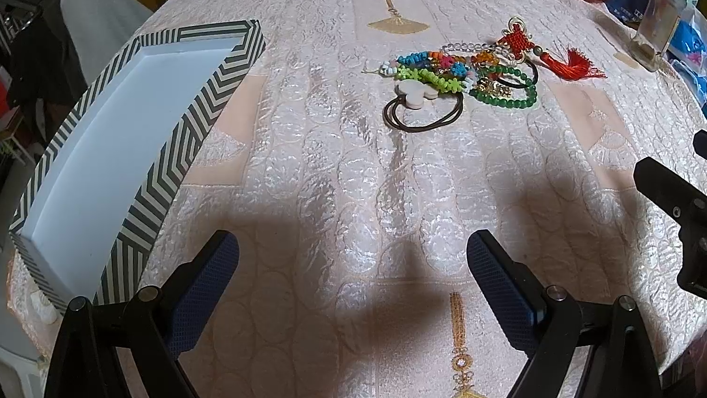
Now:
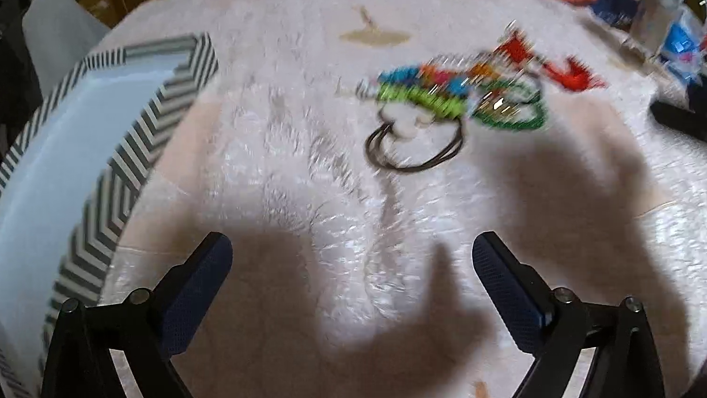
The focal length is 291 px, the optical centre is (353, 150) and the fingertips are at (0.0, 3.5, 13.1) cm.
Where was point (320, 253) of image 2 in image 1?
[344, 184]
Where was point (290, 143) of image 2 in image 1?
[325, 108]
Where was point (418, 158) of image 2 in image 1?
[423, 122]
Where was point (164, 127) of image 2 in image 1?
[223, 93]
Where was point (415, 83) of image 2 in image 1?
[425, 66]
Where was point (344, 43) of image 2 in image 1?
[372, 30]
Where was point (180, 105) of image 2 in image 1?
[237, 77]
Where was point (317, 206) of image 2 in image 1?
[344, 153]
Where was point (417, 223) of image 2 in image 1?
[417, 167]
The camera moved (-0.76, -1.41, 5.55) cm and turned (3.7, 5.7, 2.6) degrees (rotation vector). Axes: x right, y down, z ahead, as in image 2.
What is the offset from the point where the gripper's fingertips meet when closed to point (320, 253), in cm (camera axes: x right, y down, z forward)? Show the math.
Same point in image 1: (344, 184)
Lens distortion: too large to triangulate
Estimated depth ≈ 13.6 cm
Right of the camera ≈ -1.6 cm
Down from the camera ≈ 5.0 cm
Offset = (right, down, depth) − fingertips = (-1.6, 5.0, 13.6) − (0.0, 3.5, 13.1) = (-1.6, 1.5, 0.5) cm
Would the fingertips close on that exact spot? maybe
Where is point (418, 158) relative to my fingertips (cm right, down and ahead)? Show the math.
Same point in image 1: (423, 122)
Lens distortion: small
Corrected for the turn = (423, 122) rotated by (-3.7, -5.7, -2.6) degrees = (392, 139)
Shift in x = 392 − 418 = -26 px
Pixels from centre = 392 − 353 = 39 px
Depth = (focal length × move right − pixels from centre × move ahead) ÷ shift = (291 × (-0.76) − 39 × 5.55) ÷ (-26) = (-221.16 − 216.45) ÷ (-26) = -437.61 ÷ (-26) = 16.8 cm
Right of the camera = (x − centre x) × depth ÷ focal length = (418 − 353) × 16.8 ÷ 291 = 3.8 cm
Down from the camera = (y − centre y) × depth ÷ focal length = (158 − 150) × 16.8 ÷ 291 = 0.5 cm
Offset = (right, down, depth) − fingertips = (3.8, 0.5, 16.8) − (0.0, 3.5, 13.1) = (3.8, -3.0, 3.7) cm
Would the fingertips close on that exact spot? no
